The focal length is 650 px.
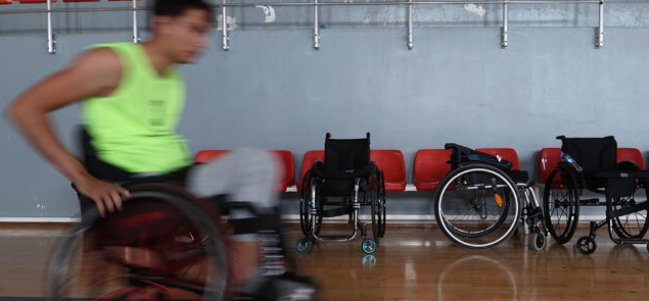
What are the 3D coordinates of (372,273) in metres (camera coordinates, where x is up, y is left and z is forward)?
(-0.61, -0.24, 3.19)

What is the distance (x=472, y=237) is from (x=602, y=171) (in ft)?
2.80

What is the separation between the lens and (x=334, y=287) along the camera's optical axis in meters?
2.90

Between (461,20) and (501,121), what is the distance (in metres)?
0.94

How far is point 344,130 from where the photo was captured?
4.95 meters

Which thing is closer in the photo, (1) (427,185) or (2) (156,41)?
(2) (156,41)

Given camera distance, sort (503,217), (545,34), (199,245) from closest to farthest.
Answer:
(199,245), (503,217), (545,34)

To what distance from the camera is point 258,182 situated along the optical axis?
58.5 inches

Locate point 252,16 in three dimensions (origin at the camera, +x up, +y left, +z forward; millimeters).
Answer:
(1103, 589, 5351)

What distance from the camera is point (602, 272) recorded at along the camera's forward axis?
318cm

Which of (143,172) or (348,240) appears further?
(348,240)

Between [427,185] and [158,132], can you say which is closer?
[158,132]

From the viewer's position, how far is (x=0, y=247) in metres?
4.08

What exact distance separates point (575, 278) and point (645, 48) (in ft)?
8.22

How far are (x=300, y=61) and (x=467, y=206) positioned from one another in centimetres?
165

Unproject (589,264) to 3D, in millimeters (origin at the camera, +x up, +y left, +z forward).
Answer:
(-606, -1401, 3390)

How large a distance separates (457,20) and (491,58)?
560 mm

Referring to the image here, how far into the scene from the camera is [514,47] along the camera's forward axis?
485 cm

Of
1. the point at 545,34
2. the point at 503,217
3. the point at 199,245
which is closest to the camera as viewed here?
the point at 199,245

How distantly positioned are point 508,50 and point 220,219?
3965 millimetres

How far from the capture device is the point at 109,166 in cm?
151

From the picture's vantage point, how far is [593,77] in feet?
15.8

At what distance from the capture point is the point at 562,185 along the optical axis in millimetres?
4133
